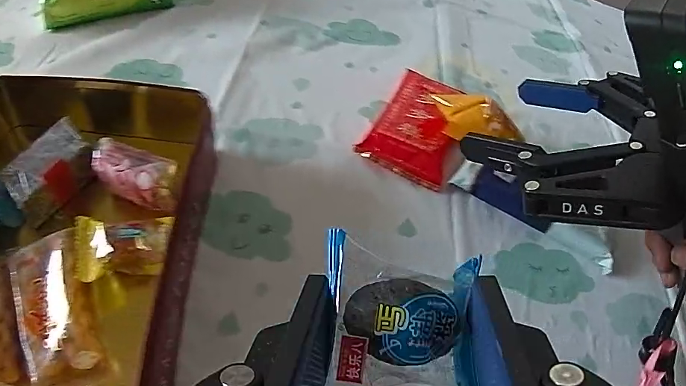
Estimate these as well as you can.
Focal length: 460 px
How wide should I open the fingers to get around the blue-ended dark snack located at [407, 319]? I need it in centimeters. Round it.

3 cm

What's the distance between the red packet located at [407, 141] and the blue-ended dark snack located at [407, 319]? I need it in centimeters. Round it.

21 cm

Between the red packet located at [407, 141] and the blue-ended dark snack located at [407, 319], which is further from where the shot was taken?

the red packet

